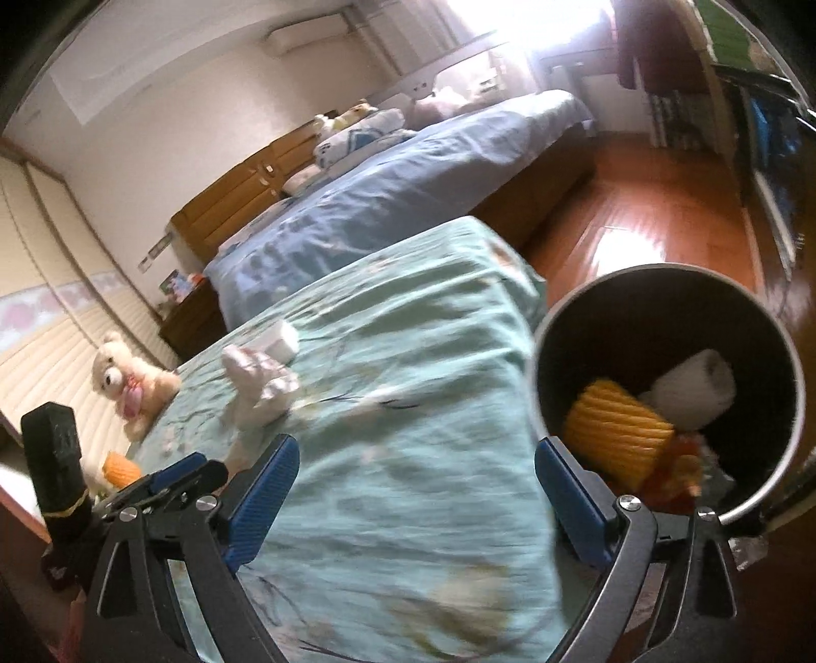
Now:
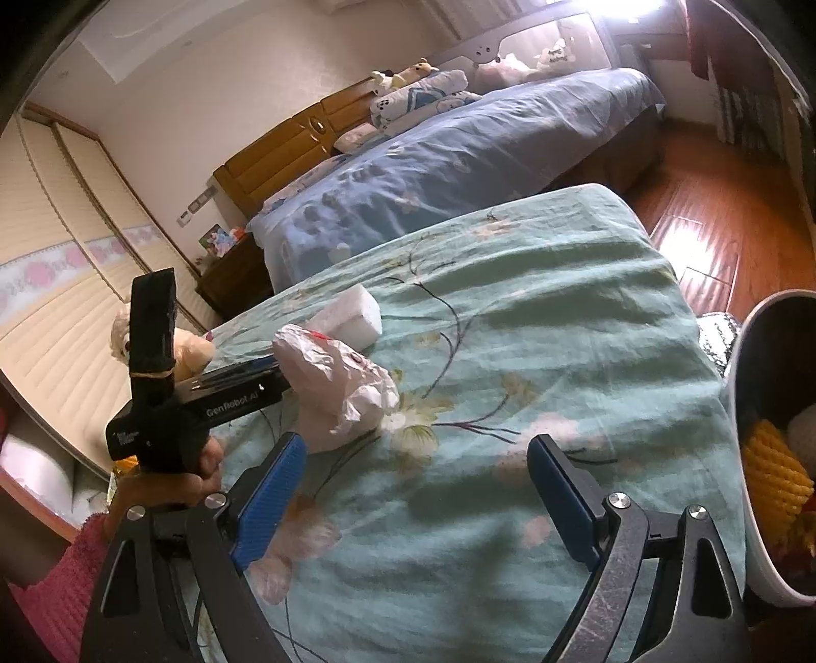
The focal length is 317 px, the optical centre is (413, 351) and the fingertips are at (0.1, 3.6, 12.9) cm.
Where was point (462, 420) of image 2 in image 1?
[335, 396]
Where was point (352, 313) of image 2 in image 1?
[276, 338]
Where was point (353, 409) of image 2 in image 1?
[266, 392]
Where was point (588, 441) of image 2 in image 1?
[397, 395]
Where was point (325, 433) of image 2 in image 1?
[252, 412]
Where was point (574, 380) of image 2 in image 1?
[403, 362]
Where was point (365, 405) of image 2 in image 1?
[275, 390]
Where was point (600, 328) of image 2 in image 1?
[425, 327]
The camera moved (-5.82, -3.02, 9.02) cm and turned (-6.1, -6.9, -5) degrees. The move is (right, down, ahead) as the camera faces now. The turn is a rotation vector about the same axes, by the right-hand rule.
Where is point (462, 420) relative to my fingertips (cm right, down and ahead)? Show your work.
Same point in image 1: (335, 396)
Lens distortion: small
Corrected for the turn = (335, 396) rotated by (6.1, 6.9, 5) degrees = (373, 356)
Disparity in x = 373 − 462 = -89 px
Pixels from centre = 373 − 413 = -40 px
Depth = (focal length × move right − pixels from centre × move ahead) / disparity = (317 × (-5.82) − (-40) × 9.02) / (-89) = (-1844.94 − (-360.8)) / (-89) = -1484.14 / (-89) = 16.7 cm
Right of the camera = (x − centre x) × depth / focal length = (462 − 413) × 16.7 / 317 = 2.6 cm
Down from the camera = (y − centre y) × depth / focal length = (420 − 351) × 16.7 / 317 = 3.6 cm
From the fingertips = (right, down, depth) − fingertips = (2.6, 3.6, 16.7) − (0.1, 3.6, 12.9) = (2.5, 0.0, 3.8) cm
Between the fingers? no
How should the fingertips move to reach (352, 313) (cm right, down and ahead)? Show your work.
Same point in image 1: (276, 338)
Lens distortion: too large to triangulate
Estimated depth ≈ 22.9 cm
Right of the camera = (x − centre x) × depth / focal length = (352 − 413) × 22.9 / 317 = -4.4 cm
Down from the camera = (y − centre y) × depth / focal length = (313 − 351) × 22.9 / 317 = -2.7 cm
From the fingertips = (right, down, depth) − fingertips = (-4.4, -2.7, 22.9) − (0.1, 3.6, 12.9) = (-4.5, -6.3, 10.0) cm
Between the fingers? no
